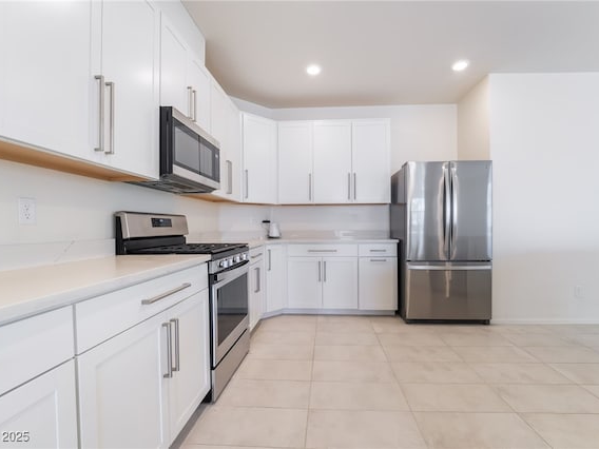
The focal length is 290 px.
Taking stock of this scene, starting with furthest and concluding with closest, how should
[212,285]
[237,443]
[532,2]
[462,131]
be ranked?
[462,131] → [532,2] → [212,285] → [237,443]

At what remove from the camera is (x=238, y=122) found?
3275mm

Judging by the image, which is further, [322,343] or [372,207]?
[372,207]

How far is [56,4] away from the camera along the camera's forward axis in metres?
1.05

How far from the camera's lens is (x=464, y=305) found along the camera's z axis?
311 centimetres

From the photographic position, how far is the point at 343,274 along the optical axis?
3487mm

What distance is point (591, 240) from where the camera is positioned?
3.09 metres

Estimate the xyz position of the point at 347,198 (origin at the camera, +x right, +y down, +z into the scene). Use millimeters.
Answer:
(612, -327, 3710)

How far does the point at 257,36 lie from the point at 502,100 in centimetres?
268

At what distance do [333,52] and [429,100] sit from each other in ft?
5.83

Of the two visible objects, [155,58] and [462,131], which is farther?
[462,131]

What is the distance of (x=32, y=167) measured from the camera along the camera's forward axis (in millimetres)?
1312

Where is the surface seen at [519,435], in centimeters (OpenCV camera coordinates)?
(112, 108, 147)

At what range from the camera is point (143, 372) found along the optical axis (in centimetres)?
114

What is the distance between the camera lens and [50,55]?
1.02 meters

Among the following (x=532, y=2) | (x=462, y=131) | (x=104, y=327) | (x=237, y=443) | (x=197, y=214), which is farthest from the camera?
(x=462, y=131)

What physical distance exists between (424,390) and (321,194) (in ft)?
7.95

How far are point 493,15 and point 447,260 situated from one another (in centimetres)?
221

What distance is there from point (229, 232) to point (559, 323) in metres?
3.88

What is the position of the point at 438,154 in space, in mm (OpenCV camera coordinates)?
(1898, -957, 3960)

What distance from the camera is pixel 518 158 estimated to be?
3.15m

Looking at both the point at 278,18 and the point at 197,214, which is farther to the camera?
the point at 197,214

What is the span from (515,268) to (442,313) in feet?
3.12
